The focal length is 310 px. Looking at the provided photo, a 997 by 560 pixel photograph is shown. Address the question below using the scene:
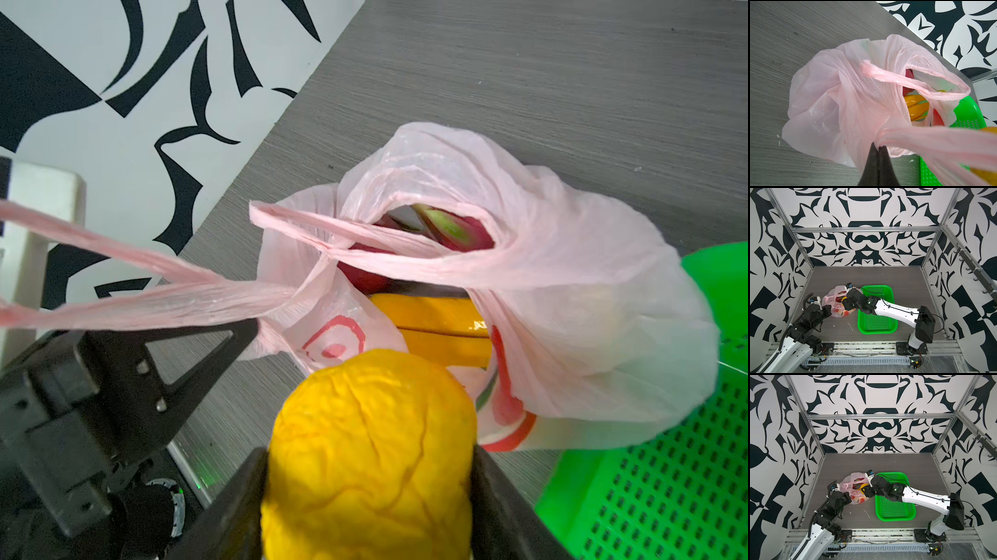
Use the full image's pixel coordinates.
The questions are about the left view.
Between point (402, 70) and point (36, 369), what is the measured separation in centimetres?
49.2

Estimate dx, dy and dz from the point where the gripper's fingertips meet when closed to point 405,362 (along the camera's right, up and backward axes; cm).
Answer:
(1.3, 2.7, -0.3)

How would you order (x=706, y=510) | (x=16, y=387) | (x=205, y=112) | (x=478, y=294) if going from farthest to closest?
1. (x=205, y=112)
2. (x=706, y=510)
3. (x=478, y=294)
4. (x=16, y=387)

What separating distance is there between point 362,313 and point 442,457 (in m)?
0.145

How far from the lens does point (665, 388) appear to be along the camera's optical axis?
0.149m

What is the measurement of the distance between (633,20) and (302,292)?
1.547ft

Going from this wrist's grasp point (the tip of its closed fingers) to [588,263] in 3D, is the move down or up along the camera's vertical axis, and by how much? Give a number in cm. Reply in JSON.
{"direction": "up", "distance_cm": 5.8}

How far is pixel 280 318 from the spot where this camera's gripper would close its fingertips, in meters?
0.120

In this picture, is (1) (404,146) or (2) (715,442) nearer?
(1) (404,146)

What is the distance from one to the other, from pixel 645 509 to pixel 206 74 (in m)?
0.663

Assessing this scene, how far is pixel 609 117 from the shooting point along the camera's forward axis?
334mm

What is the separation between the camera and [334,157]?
17.27 inches

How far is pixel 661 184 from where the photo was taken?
296 millimetres

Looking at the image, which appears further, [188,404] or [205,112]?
[205,112]

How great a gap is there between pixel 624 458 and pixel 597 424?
0.117 metres

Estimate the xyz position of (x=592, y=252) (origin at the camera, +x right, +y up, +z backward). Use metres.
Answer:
(0.090, 0.011, -0.132)

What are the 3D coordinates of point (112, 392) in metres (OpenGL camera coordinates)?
(-0.124, -0.050, -0.145)

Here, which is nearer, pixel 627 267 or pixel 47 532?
pixel 627 267

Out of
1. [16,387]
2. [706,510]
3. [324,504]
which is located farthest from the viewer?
[706,510]

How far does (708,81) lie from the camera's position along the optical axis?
316mm

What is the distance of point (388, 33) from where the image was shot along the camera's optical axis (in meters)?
0.491

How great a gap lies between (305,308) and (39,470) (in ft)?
0.431

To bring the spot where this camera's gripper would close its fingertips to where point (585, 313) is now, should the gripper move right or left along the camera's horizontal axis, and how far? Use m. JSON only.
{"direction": "right", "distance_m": 0.098}

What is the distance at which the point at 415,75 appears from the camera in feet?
1.449

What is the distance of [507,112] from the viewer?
0.375 m

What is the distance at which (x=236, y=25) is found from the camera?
1.526 feet

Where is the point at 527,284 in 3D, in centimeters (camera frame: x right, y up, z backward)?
(6.3, -0.2, -13.1)
